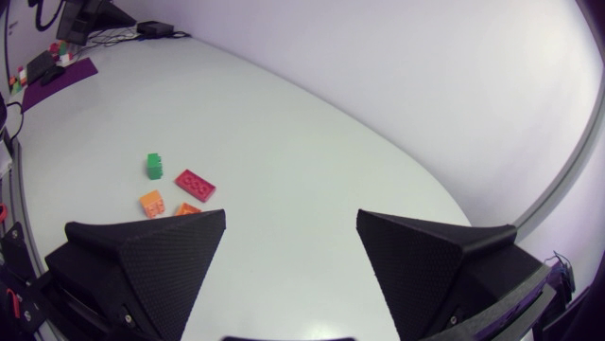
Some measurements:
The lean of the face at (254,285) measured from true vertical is 90°.
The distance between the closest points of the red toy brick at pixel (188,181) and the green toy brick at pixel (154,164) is 25 mm.
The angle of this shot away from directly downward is 49°.
